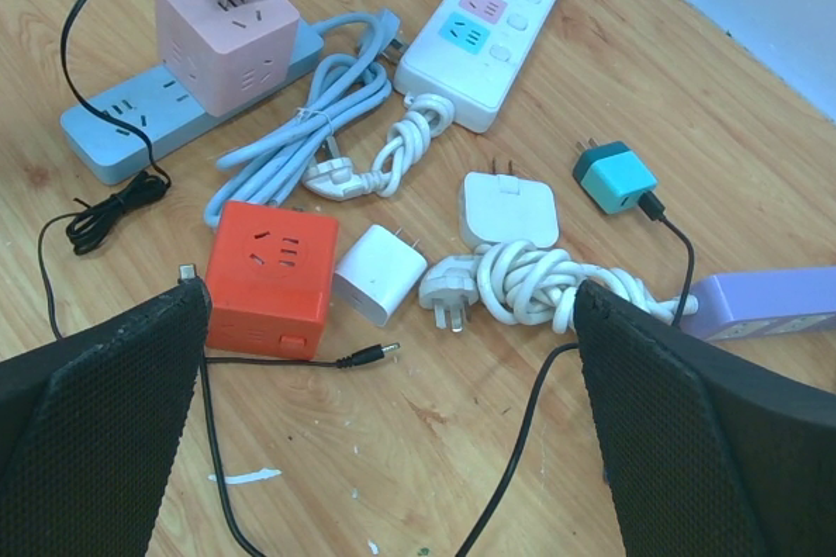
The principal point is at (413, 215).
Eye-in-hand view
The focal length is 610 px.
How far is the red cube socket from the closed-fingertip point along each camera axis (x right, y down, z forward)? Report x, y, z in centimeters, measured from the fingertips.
[-6.3, 0.9, 14.1]
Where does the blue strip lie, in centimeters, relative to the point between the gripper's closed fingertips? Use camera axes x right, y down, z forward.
[-16.7, -5.6, 19.1]
